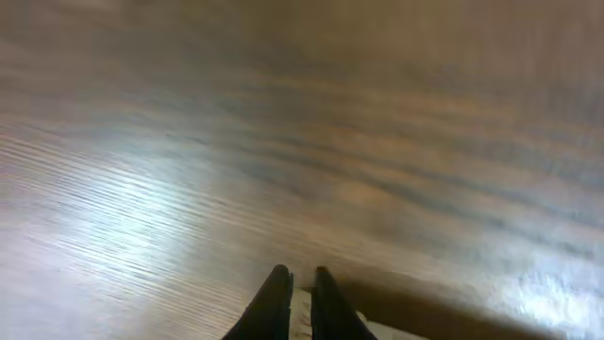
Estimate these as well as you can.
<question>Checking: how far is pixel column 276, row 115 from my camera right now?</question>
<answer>about 10.9 cm</answer>
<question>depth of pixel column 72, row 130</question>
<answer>about 13.2 cm</answer>
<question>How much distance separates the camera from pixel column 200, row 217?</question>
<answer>about 12.8 cm</answer>
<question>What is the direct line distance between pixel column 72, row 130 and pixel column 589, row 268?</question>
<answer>about 20.1 cm</answer>
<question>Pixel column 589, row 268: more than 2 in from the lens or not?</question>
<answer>yes</answer>
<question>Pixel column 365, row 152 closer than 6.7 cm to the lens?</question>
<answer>no</answer>
